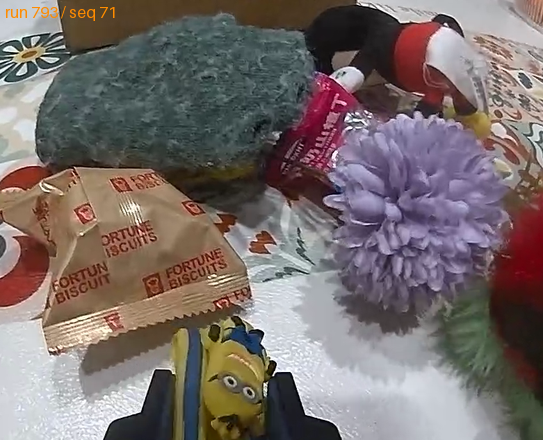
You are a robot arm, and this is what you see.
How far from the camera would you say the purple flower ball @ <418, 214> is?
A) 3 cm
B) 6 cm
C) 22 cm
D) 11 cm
D) 11 cm
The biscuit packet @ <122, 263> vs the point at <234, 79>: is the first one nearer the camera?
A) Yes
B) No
A) Yes
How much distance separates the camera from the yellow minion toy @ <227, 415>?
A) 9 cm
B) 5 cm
A) 9 cm
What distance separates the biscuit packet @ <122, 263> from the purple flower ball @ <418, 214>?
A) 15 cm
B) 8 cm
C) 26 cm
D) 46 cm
B) 8 cm
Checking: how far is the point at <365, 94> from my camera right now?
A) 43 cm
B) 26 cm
B) 26 cm
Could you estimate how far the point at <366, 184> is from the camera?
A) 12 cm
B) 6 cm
A) 12 cm
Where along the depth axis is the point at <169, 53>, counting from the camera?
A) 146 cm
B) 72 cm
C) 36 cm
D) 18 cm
D) 18 cm
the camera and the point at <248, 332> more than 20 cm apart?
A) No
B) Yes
A) No
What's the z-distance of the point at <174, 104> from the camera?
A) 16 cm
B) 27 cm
A) 16 cm
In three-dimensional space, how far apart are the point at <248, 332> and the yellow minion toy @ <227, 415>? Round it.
3 cm
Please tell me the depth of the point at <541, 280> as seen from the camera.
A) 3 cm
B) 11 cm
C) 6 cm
B) 11 cm
